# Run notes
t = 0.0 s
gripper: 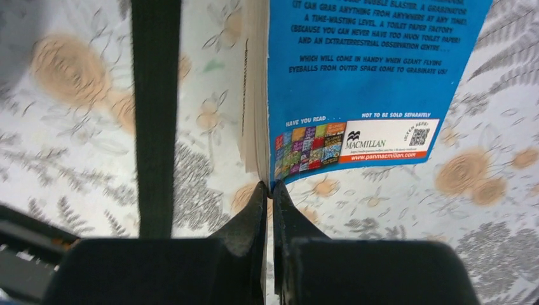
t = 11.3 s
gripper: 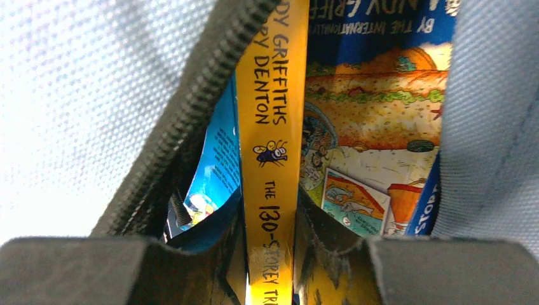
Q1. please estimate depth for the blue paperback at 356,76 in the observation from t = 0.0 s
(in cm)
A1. 14.4

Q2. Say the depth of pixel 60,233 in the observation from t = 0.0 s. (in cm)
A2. 20.8

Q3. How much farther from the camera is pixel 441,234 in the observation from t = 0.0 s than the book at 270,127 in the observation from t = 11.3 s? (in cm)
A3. 18.0

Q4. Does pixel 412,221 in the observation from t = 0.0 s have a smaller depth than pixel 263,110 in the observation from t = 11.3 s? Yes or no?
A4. no

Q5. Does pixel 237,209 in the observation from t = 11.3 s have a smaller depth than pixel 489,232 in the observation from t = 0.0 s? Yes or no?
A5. yes

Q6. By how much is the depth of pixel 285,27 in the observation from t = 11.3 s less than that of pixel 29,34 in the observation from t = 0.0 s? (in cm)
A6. 7.1

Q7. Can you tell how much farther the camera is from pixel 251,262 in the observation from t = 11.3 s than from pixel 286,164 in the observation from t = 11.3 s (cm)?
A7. 2.1

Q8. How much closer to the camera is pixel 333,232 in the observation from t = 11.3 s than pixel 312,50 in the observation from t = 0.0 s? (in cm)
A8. 5.0

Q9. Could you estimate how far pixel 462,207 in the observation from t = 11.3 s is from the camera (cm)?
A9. 9.9

